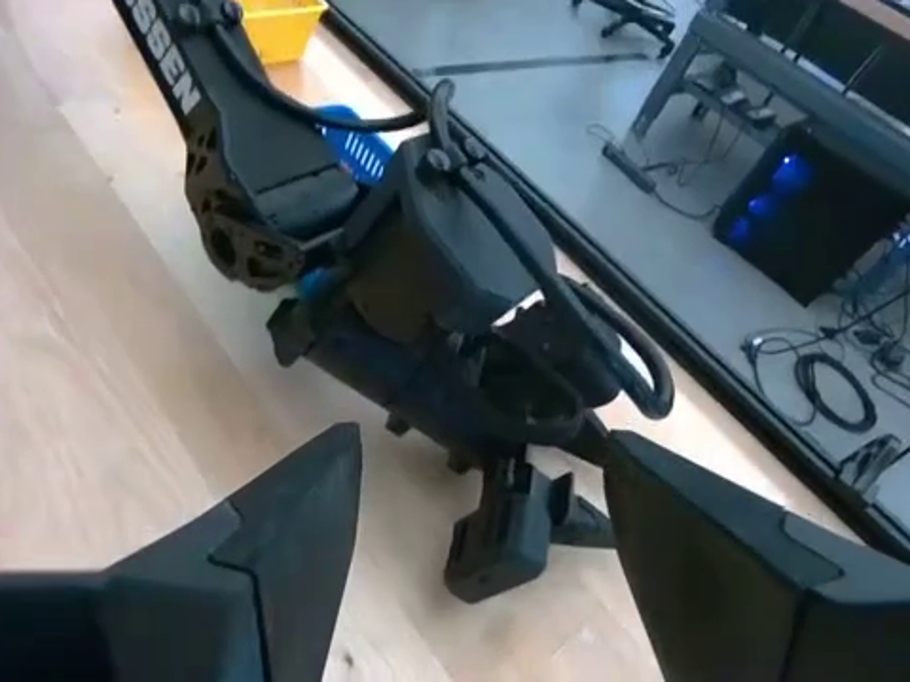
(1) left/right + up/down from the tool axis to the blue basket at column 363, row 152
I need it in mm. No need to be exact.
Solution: 63 millimeters to the left / 28 millimeters up
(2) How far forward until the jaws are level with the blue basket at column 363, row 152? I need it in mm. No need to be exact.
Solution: 387 millimeters
